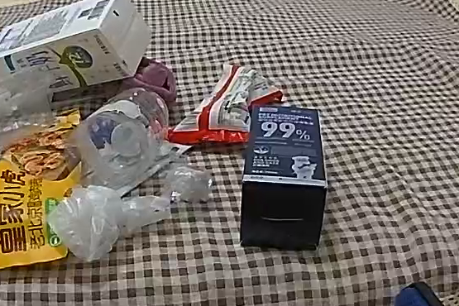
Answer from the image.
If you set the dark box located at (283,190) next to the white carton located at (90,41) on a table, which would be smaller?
dark box
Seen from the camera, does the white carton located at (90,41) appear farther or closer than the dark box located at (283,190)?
farther
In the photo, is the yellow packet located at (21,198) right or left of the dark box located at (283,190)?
left
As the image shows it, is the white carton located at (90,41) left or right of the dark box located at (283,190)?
left
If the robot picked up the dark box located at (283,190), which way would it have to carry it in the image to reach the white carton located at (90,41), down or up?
up
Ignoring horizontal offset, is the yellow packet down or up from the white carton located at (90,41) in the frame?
down
